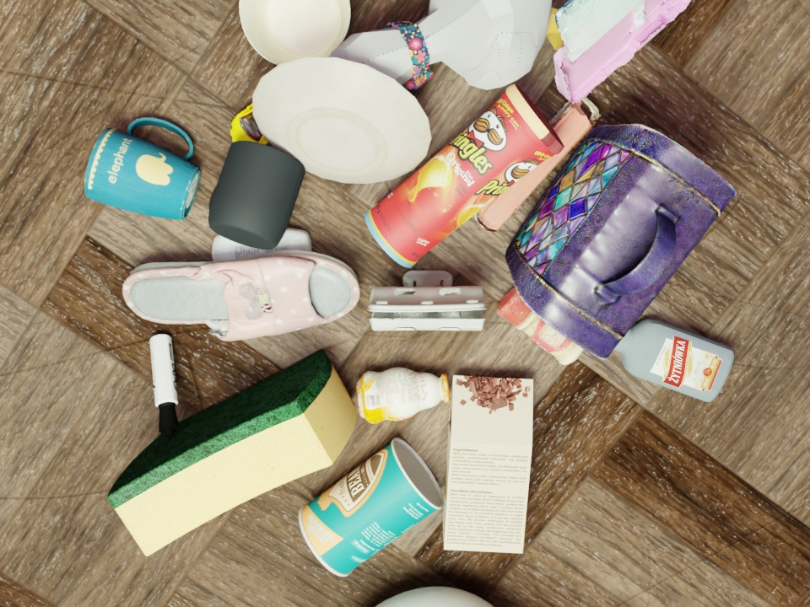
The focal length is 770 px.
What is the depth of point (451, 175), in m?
0.79
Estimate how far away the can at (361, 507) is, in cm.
92.9
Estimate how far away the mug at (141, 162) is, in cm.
86.1
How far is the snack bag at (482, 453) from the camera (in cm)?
93.2
